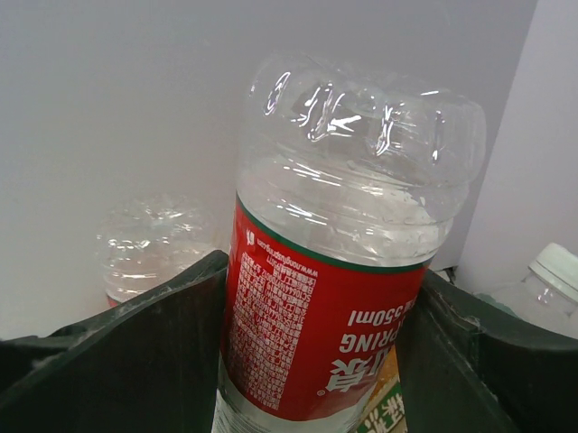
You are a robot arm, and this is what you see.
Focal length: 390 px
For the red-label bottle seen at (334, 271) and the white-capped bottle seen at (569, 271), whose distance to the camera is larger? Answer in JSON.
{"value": "white-capped bottle"}
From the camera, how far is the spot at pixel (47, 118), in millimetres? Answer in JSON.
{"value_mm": 344}
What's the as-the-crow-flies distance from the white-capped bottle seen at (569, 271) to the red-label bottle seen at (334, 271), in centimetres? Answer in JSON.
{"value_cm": 14.2}
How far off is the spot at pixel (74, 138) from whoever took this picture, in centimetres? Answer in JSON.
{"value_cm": 36.1}
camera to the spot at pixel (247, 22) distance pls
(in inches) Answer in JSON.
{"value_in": 12.8}
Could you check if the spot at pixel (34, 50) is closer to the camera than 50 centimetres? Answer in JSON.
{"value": true}
